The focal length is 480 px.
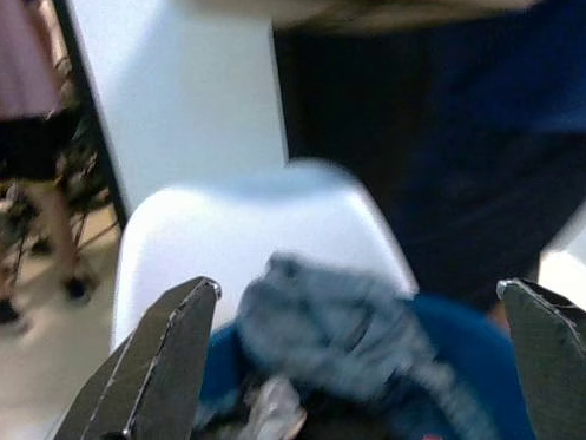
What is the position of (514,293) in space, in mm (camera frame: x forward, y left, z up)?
(107, -51, -17)

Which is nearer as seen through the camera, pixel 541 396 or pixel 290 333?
pixel 541 396

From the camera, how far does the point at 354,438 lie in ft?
1.41

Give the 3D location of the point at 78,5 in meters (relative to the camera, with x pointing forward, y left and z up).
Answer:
(0.963, 0.408, 0.410)

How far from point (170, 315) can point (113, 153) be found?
3.452 ft

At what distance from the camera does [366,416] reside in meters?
0.45

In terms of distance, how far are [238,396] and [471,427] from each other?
0.22 meters

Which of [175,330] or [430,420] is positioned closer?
[175,330]

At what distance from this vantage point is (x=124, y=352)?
8.3cm

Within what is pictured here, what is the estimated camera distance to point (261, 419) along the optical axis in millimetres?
449

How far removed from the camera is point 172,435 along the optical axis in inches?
3.33

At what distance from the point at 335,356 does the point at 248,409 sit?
99mm

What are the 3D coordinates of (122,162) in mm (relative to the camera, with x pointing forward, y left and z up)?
(1074, 367, 124)

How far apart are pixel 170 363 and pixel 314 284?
0.40 metres

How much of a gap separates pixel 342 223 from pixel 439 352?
0.20 m

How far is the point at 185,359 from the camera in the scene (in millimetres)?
94

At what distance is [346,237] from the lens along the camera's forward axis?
60.1 cm

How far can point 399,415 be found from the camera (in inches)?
17.69

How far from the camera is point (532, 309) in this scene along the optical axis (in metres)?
0.10

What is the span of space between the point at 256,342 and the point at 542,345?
0.41 meters

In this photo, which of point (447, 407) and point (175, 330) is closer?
point (175, 330)
